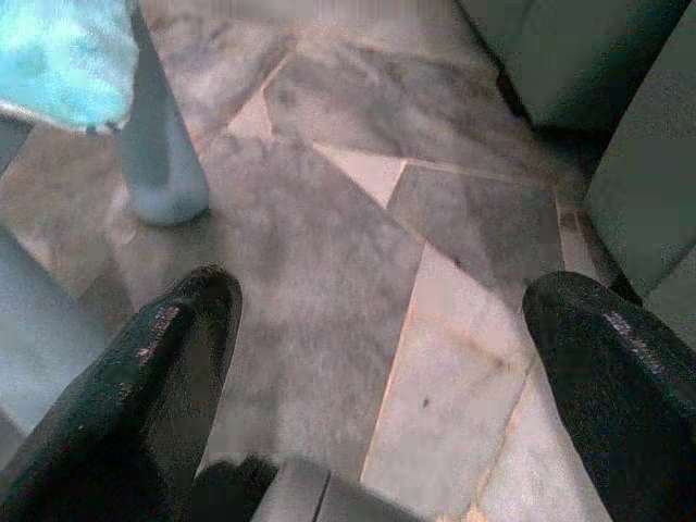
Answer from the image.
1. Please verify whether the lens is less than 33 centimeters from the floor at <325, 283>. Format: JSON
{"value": false}
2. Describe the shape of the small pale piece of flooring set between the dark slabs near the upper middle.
It is roughly triangular.
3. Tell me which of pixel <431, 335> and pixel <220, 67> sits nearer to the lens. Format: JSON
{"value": "pixel <431, 335>"}
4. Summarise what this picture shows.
Two black gripper fingers are held above a floor of irregular grey and pale stone-like tiles, with a grey leg and a light blue cloth-like item at the upper left and grey-green panels at the upper right.
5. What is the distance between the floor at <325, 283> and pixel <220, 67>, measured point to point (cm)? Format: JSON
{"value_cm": 47.7}
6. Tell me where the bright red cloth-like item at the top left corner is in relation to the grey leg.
The cloth-like item at the top left is light blue, not red, and it is beside the upper part of the grey leg, to its left.
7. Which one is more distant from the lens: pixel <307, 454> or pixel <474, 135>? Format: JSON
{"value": "pixel <474, 135>"}
